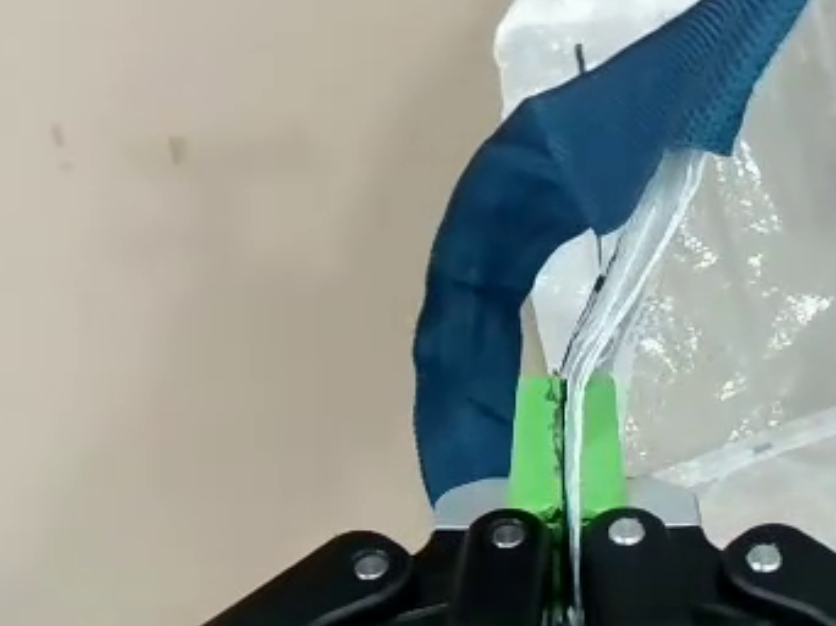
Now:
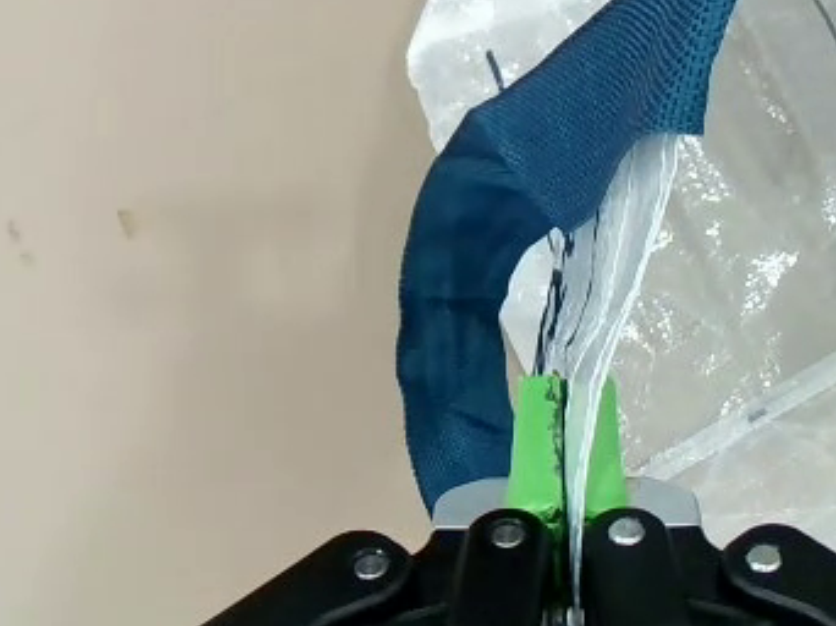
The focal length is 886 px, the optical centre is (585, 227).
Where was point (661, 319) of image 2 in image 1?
[688, 337]
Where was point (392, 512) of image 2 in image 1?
[388, 482]
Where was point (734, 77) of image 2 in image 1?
[804, 113]
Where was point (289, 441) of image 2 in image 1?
[299, 394]
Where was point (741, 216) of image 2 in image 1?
[786, 252]
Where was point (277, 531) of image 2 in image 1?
[269, 482]
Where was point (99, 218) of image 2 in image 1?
[147, 139]
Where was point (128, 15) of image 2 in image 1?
out of view
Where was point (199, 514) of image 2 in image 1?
[193, 451]
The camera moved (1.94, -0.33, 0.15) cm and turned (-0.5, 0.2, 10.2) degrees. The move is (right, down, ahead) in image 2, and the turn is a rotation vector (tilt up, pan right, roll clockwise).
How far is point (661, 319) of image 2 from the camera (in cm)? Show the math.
Match in image 1: (688, 337)
Lens distortion: small
With the camera's turn undone = (688, 337) rotated by (0.5, -0.2, -10.2) degrees = (702, 309)
Disparity in x = 702 − 661 = 41 px
Pixels from centre = 702 − 585 = 117 px
Depth = (focal length × move right − pixels from centre × move ahead) / disparity = (886 × 1.94 − 117 × 0.15) / 41 = (1718.84 − 17.55) / 41 = 1701.29 / 41 = 41.5 cm
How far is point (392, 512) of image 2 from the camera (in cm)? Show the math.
Match in image 1: (388, 482)
Lens distortion: too large to triangulate
Depth by eye ≈ 38.8 cm
